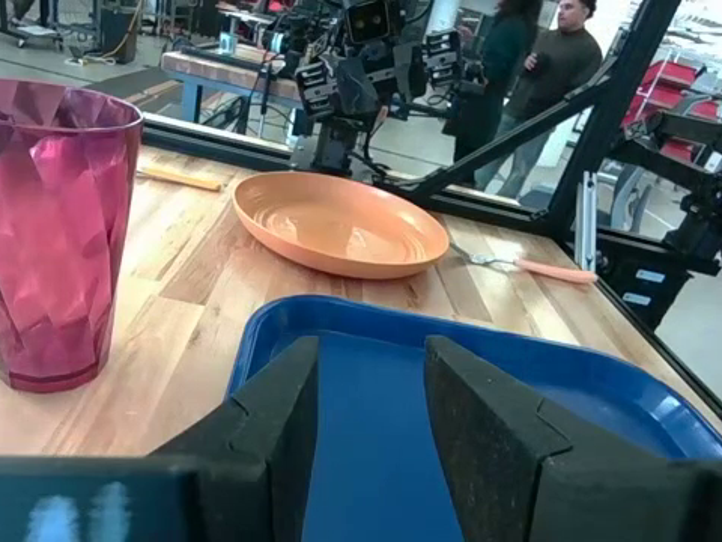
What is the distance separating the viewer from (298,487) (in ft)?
0.258

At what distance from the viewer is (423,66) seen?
1.806 feet

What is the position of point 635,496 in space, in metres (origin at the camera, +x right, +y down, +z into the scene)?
(0.025, 0.020, 0.045)

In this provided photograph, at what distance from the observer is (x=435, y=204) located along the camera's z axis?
0.765 metres

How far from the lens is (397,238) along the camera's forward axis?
607 mm

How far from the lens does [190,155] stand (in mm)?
710

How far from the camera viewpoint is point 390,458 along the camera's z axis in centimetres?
29.9

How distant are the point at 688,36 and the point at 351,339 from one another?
5.528 metres

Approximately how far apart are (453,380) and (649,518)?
0.044m

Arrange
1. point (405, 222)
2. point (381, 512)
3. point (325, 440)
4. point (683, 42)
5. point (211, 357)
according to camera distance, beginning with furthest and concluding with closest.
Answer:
point (683, 42), point (405, 222), point (211, 357), point (325, 440), point (381, 512)

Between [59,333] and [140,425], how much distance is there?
2.69 inches

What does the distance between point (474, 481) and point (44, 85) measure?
29.5 cm

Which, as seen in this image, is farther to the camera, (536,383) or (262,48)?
(262,48)

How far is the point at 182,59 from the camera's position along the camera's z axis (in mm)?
1630

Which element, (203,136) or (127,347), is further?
(203,136)

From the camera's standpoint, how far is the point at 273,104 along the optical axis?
1692mm

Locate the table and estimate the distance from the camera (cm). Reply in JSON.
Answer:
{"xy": [187, 286], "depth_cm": 40.7}

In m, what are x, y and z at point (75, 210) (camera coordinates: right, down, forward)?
(-0.136, -0.029, 0.223)
